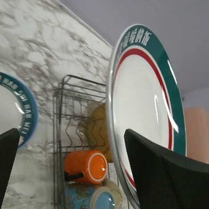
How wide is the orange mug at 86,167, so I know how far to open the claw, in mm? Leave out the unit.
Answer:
80
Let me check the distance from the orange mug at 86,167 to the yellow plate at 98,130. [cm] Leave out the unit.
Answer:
15.2
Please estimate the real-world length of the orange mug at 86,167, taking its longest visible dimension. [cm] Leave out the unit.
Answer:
11.6
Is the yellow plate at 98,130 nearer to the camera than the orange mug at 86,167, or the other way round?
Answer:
orange mug
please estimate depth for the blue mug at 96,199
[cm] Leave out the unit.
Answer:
38.0
